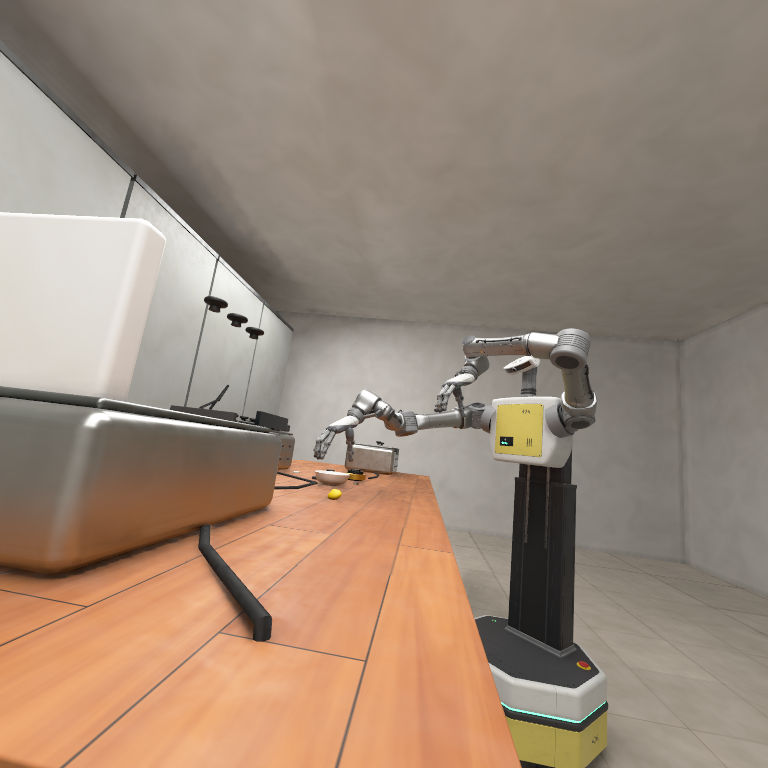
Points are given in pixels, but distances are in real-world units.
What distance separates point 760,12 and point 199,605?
2847 mm

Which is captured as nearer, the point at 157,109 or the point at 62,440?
the point at 62,440

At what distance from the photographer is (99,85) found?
2.313 m

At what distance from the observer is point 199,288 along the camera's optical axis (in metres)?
3.061

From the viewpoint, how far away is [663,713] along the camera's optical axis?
5.126 ft

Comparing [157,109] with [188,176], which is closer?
[157,109]

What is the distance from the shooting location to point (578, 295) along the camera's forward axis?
167.79 inches

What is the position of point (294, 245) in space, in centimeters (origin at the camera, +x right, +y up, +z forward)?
(-96.2, 148.8, 392.6)

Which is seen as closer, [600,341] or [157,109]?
[157,109]

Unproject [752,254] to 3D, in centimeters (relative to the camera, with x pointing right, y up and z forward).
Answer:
(319.4, 112.3, 316.7)

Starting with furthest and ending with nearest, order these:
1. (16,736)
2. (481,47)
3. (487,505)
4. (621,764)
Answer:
1. (487,505)
2. (481,47)
3. (621,764)
4. (16,736)

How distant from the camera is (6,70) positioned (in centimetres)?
161.6

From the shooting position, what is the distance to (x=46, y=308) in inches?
18.67

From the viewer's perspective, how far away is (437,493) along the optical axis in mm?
5190

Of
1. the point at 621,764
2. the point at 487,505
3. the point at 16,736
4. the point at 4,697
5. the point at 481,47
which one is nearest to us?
the point at 16,736

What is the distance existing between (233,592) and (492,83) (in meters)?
2.594

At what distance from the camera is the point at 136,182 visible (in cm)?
234.3

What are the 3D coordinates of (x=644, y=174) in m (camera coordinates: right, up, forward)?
(1.770, 1.423, 2.482)

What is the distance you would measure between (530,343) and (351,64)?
1.942 m

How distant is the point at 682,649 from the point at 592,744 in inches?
60.52

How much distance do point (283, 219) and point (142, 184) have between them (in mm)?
1295

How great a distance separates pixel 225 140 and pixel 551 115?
7.169 ft

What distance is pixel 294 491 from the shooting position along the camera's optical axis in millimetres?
1259
